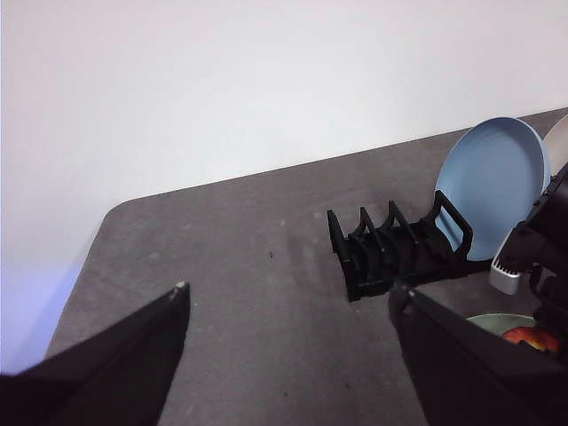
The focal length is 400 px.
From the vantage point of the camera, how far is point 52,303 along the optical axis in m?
1.001

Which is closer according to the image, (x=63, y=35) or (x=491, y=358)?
(x=491, y=358)

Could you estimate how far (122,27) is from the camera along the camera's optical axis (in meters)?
0.707

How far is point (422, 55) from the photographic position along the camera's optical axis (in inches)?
31.27

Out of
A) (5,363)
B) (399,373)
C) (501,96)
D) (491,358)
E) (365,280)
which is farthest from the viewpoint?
(5,363)

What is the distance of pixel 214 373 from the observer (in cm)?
51.4

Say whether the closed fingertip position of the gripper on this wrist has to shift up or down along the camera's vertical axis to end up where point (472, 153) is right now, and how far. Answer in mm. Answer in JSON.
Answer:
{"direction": "up", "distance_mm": 118}

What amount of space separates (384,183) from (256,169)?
28.6cm

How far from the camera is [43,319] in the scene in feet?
3.319

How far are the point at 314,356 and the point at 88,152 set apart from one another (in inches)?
24.65

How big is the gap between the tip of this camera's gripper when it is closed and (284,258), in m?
0.533

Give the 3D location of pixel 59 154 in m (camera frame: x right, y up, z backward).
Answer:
(-0.471, 0.120, -0.822)

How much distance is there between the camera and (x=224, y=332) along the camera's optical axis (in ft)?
1.846

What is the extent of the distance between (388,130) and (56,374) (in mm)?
876

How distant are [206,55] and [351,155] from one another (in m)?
0.364

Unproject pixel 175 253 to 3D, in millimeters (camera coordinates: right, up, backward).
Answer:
(-207, -71, -721)

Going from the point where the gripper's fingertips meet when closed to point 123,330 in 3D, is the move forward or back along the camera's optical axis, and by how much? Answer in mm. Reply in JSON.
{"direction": "back", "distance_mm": 37}

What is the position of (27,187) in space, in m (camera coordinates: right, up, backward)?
(-0.551, 0.055, -0.848)

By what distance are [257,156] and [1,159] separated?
1.680ft

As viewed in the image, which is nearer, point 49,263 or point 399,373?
point 399,373

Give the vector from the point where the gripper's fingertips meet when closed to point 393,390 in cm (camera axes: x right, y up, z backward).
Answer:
(11.6, -17.4, -32.6)

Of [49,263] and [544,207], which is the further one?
[49,263]

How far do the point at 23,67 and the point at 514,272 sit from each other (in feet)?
2.726

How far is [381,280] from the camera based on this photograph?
56.4 cm

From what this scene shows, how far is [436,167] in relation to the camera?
0.799 m

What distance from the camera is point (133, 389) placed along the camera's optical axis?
3.64 inches

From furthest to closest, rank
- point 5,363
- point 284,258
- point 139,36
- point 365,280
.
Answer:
1. point 5,363
2. point 139,36
3. point 284,258
4. point 365,280
